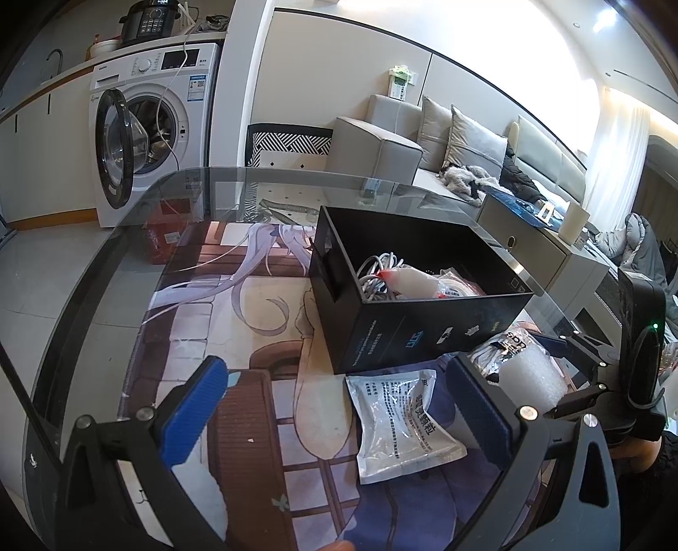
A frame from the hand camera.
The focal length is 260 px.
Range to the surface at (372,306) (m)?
0.136

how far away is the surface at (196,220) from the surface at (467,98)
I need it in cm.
198.5

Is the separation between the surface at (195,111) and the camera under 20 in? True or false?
False.

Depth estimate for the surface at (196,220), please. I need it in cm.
30.0

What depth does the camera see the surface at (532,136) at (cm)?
147.0

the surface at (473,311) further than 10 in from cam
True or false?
False.

